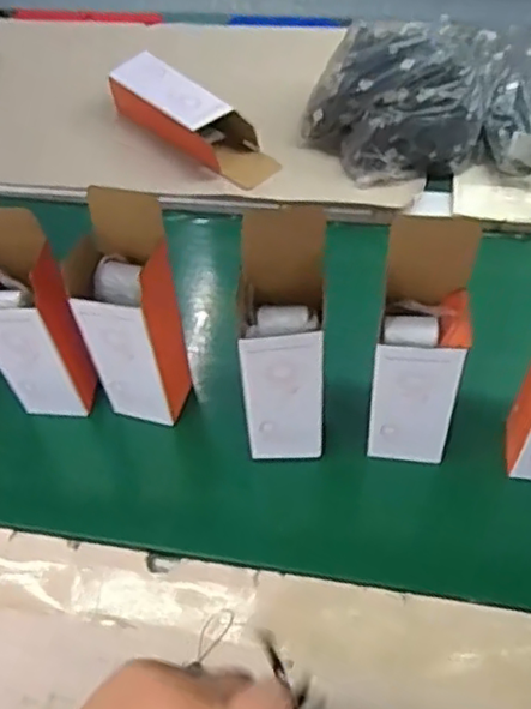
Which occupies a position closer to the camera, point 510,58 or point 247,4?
point 247,4

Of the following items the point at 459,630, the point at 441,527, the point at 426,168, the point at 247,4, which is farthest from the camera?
the point at 426,168

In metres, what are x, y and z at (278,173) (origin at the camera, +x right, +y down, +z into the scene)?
(0.014, -0.210, 0.878)

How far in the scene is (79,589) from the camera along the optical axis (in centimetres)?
63.8

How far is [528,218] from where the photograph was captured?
82.6 centimetres

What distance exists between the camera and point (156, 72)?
0.92 m

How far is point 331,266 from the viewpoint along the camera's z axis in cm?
85.4

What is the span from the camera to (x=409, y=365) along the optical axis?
583 mm

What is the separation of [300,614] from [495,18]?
516 mm

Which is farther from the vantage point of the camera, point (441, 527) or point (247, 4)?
point (441, 527)

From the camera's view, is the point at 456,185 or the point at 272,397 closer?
the point at 272,397

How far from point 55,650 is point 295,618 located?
0.649 ft

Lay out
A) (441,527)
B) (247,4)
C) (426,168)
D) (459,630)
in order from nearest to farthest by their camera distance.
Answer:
1. (247,4)
2. (459,630)
3. (441,527)
4. (426,168)

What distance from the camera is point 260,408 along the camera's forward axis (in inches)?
24.99

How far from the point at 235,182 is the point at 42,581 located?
47.8 centimetres

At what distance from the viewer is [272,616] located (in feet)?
2.03

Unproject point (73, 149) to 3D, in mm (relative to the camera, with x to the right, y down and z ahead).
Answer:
(-259, -276, 1000)

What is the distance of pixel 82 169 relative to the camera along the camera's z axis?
993 mm

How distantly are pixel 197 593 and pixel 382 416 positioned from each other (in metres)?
0.21

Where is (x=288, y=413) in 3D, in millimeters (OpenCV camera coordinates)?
(18, 48, 641)

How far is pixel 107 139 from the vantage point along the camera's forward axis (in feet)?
3.30

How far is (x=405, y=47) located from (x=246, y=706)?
2.236 ft

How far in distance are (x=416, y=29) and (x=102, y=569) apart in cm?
62.9
